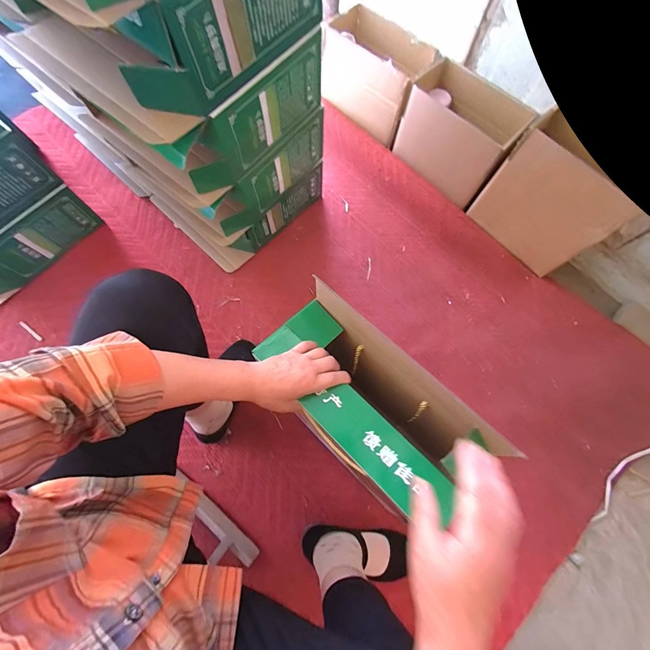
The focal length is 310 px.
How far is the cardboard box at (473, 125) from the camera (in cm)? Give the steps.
Edge pixels: (491, 84), (420, 175)
Actual span ≈ 29.9 cm
Apparent span = √((491 - 420)² + (175 - 84)²) = 115 px
Distance from the camera = focal length · actual span / apparent span = 310 · 29.9 / 115 = 80.6 cm
